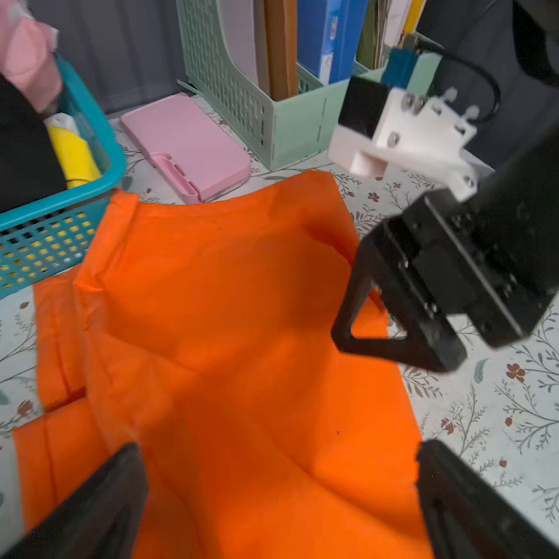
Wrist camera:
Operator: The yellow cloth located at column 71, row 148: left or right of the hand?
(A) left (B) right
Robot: (A) left
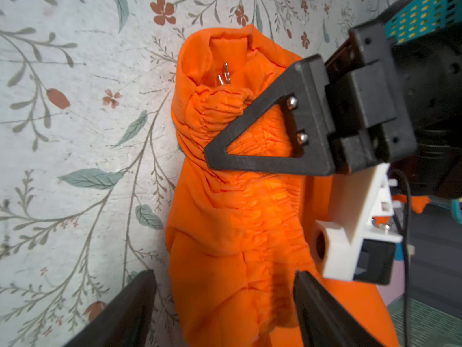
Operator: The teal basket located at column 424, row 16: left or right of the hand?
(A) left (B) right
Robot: (B) right
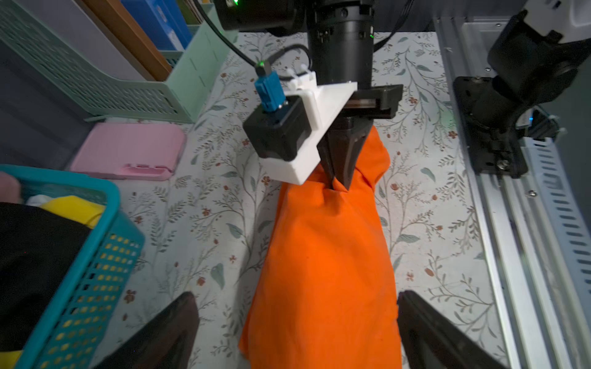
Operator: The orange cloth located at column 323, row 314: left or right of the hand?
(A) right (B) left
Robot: (A) right
